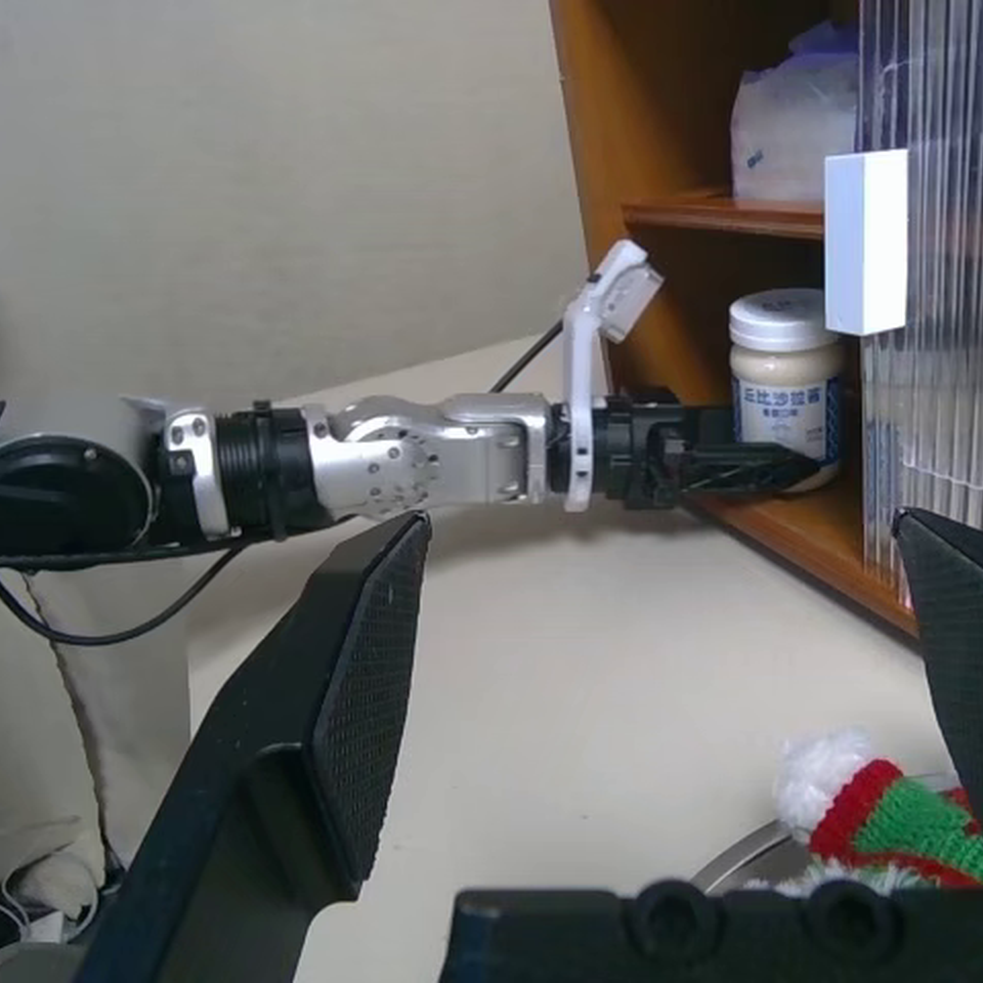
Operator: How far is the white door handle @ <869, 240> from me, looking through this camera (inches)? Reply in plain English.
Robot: Seen from the camera, the white door handle @ <869, 240> lies at a depth of 10.3 inches.
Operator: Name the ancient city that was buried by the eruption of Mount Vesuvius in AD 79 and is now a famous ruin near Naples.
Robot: The city was Pompeii.
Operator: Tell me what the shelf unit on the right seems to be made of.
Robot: Brown wood
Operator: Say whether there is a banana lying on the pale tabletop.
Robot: No, there isn't.
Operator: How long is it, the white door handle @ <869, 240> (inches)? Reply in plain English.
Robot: The longest side of the white door handle @ <869, 240> is approximately 2.3 inches.
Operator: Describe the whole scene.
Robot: A silver and black robot arm reaches across a pale surface toward a white-lidded jar in a brown cabinet. A bag sits on the shelf above the jar, and a clear ribbed panel with a white block on it stands at the right. In the foreground are the dark jaws of a gripper, with a red, green and white knitted item near the lower right.
